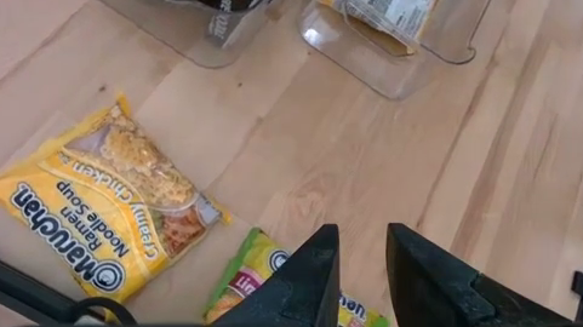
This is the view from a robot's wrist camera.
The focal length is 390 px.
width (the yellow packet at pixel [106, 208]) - 12.9cm
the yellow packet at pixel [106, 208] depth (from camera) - 28.5cm
